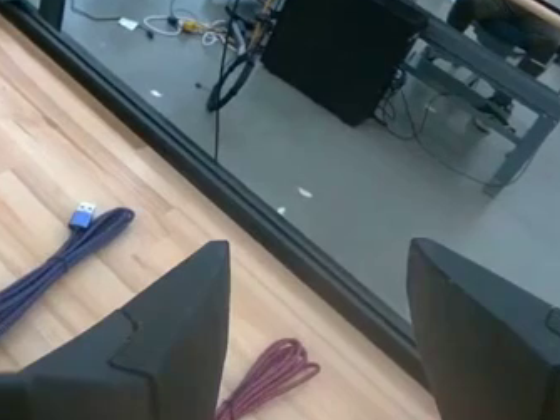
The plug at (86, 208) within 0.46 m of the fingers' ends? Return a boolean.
true
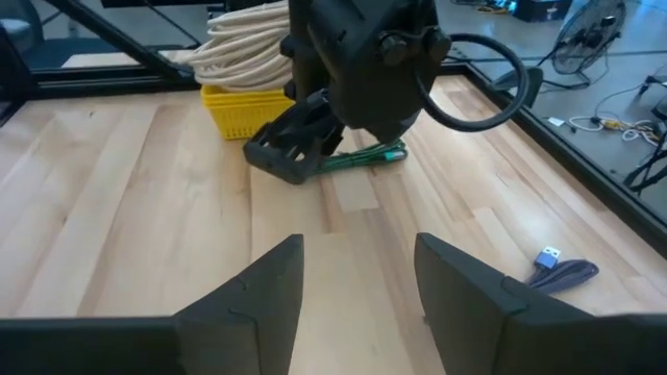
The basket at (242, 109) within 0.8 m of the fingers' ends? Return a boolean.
true
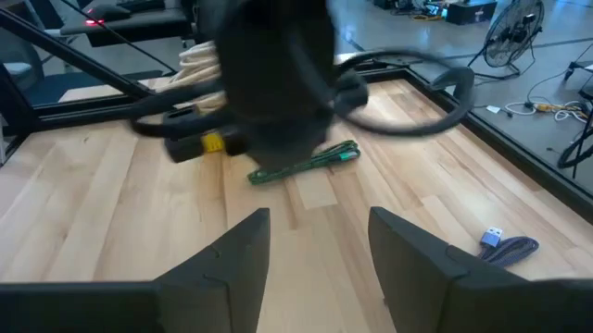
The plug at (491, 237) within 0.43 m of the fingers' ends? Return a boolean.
true
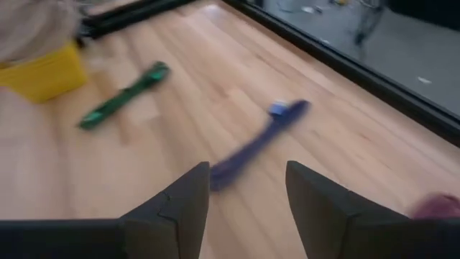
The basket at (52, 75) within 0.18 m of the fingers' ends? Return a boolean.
false
